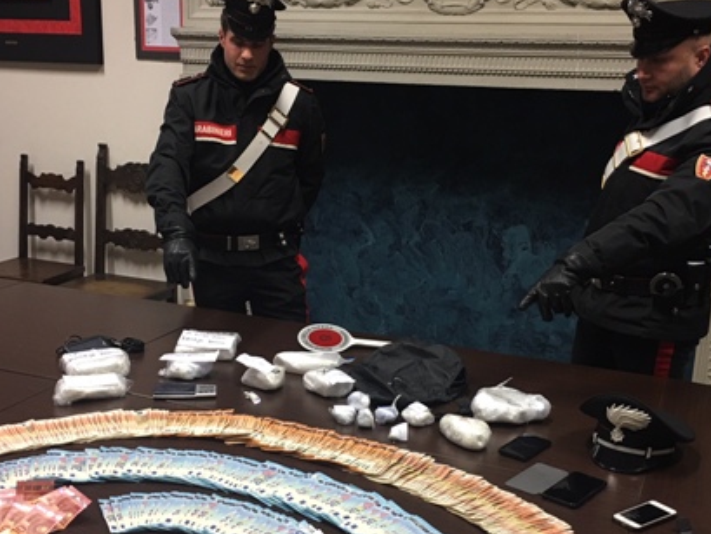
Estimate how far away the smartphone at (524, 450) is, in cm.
208.7
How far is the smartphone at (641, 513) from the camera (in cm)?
179.0
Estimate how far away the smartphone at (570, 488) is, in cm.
188.7
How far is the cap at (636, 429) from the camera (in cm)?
204.9
